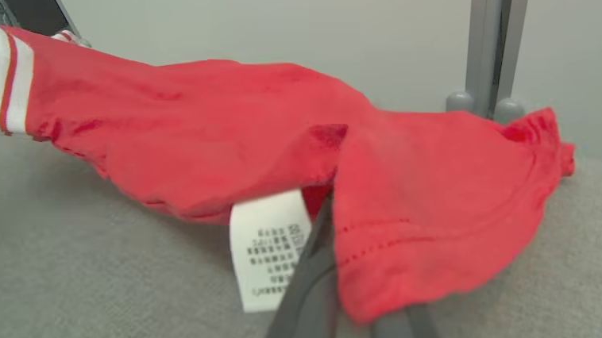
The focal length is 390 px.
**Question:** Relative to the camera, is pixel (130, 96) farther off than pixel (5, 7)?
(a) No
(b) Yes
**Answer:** a

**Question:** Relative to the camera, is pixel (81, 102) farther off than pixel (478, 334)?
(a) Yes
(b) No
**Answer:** a

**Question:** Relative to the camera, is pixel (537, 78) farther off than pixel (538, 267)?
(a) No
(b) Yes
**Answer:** b

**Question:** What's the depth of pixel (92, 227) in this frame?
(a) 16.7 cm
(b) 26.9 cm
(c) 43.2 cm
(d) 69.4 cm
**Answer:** b

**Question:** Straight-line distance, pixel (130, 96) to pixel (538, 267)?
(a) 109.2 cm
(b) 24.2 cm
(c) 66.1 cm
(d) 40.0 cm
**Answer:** b

